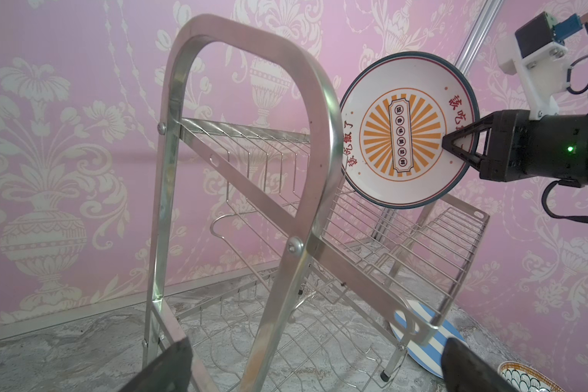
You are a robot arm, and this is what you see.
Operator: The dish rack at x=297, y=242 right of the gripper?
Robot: No.
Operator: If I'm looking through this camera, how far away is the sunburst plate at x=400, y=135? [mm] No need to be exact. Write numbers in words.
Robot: Three hundred seventy-eight millimetres.
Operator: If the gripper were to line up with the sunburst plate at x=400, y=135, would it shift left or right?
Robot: Right.
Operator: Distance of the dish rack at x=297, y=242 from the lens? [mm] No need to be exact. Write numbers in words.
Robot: One hundred forty millimetres.
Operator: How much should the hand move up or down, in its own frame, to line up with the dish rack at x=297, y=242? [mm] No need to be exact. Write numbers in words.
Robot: Eight millimetres up.
